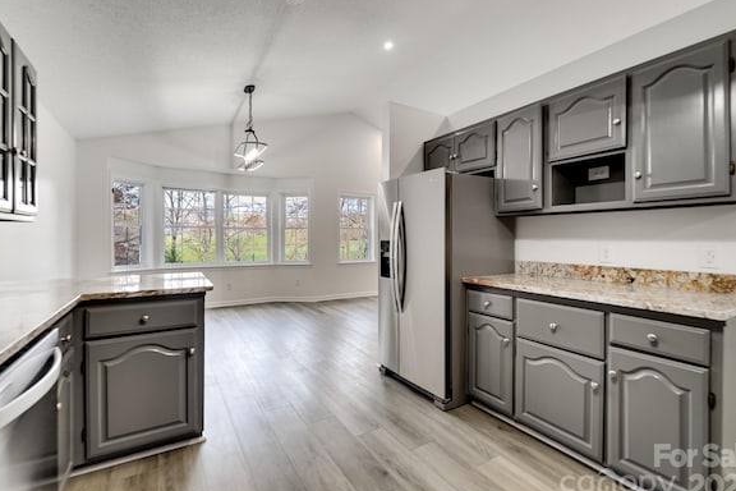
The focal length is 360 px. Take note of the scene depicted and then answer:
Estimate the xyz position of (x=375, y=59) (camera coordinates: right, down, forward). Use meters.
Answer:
(0.08, -1.98, 3.82)

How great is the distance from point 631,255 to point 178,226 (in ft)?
20.4

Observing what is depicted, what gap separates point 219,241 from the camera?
21.1 feet

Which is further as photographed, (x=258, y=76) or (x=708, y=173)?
(x=258, y=76)

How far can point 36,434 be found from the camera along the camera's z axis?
1.17 meters

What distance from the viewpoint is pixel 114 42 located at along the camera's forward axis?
101 inches

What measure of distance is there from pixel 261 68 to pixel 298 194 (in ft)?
10.9

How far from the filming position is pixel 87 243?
198 inches

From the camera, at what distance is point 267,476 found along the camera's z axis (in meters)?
1.89

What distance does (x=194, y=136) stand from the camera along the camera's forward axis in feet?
18.9

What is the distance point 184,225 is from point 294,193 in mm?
1954

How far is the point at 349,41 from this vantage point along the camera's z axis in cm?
336

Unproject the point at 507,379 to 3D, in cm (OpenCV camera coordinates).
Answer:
(92, 87, 232)

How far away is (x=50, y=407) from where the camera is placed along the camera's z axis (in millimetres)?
1297

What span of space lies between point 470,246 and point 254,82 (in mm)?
3087

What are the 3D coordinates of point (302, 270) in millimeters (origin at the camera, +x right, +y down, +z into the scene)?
(-1237, 472, 6819)

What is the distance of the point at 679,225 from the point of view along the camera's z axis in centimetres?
206

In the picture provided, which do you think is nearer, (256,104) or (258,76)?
(258,76)

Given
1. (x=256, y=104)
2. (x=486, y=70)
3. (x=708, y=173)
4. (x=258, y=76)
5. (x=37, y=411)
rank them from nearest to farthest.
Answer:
1. (x=37, y=411)
2. (x=708, y=173)
3. (x=486, y=70)
4. (x=258, y=76)
5. (x=256, y=104)

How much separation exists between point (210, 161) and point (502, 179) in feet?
15.9

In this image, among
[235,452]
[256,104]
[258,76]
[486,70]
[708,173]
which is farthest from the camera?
[256,104]

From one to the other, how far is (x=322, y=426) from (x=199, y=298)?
1.15 m

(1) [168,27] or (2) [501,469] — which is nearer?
(2) [501,469]
